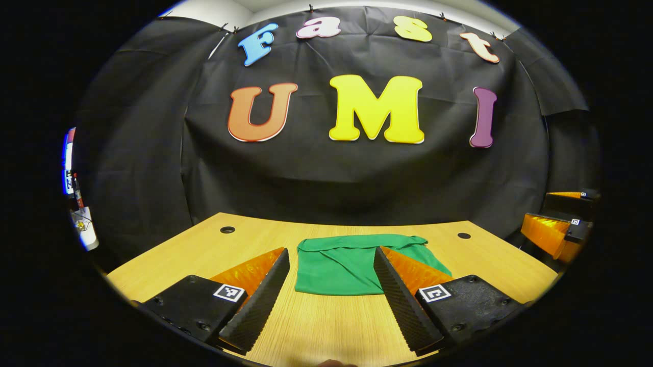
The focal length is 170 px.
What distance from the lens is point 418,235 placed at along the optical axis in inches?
18.63

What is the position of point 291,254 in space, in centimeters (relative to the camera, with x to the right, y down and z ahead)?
(-9.1, 20.1, 38.8)

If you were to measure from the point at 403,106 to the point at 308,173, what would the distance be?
1.392 feet

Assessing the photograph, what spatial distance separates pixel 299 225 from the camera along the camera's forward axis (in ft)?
1.872

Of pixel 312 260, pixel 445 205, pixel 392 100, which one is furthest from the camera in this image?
pixel 445 205

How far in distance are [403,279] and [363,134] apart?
0.510 meters

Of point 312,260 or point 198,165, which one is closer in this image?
point 312,260

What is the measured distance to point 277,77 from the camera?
0.514m

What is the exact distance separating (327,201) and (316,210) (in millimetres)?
57

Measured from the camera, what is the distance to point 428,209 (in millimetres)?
531

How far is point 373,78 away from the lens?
440 millimetres

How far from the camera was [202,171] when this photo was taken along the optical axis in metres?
0.571

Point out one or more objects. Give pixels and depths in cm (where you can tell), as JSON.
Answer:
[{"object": "wooden table", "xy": [327, 326]}, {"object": "green shirt", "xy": [342, 261], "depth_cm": 35.7}]

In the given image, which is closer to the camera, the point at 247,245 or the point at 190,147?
the point at 247,245

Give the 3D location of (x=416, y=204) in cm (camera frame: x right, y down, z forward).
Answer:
(33.1, 7.6, 53.3)

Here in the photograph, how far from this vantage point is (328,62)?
0.458m

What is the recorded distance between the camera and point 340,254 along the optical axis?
1.281 feet

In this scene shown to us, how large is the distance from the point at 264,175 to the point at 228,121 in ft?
1.002
